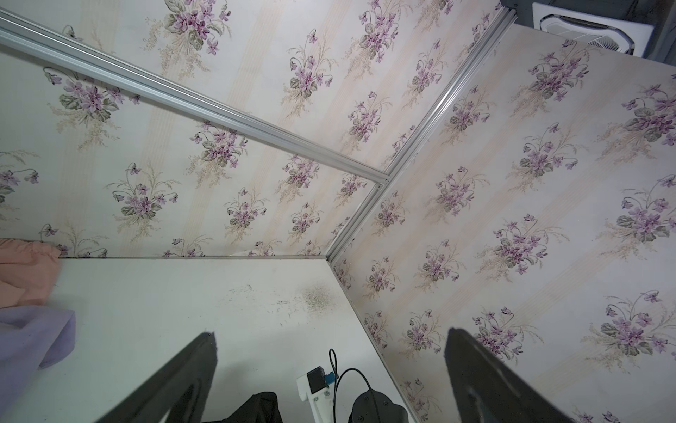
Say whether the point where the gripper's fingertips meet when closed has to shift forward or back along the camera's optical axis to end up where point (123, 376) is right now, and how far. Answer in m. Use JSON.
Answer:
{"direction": "forward", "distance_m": 0.302}

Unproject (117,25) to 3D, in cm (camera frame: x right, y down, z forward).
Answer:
(-33.4, -26.5, 36.6)

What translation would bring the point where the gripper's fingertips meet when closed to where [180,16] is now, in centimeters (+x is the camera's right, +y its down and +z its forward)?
(-25.4, -34.9, 29.9)

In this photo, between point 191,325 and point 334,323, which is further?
point 334,323

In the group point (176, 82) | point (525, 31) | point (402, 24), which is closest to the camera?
point (176, 82)

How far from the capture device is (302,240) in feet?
2.92

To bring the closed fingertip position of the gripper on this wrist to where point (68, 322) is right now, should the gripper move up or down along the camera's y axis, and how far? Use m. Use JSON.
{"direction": "down", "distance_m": 0.119}

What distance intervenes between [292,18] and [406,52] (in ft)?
1.04

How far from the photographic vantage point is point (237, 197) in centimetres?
64.9

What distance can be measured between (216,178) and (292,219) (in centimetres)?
28.1

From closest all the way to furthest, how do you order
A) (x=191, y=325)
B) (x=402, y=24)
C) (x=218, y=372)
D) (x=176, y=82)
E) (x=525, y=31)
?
(x=176, y=82), (x=218, y=372), (x=191, y=325), (x=402, y=24), (x=525, y=31)

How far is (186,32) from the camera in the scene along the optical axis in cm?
40.9

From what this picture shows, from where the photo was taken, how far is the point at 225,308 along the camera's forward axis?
582 mm

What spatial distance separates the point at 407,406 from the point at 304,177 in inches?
27.51

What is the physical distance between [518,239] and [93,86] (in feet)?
3.10

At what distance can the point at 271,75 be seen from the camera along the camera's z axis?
0.51 meters

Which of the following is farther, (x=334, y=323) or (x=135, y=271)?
(x=334, y=323)

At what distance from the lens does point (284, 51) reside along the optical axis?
49.7 cm

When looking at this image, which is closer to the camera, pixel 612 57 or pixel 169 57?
pixel 169 57

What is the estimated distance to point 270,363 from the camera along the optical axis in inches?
21.45

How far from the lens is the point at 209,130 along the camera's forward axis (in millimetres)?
520

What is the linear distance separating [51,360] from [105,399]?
99mm

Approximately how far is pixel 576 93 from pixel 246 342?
96.0 cm

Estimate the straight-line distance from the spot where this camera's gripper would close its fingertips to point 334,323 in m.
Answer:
0.71

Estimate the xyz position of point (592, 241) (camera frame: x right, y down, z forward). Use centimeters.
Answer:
(57.3, 6.8, 52.4)

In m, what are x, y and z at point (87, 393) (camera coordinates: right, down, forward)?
(-0.376, 0.265, 0.361)

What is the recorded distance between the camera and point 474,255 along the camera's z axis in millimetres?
678
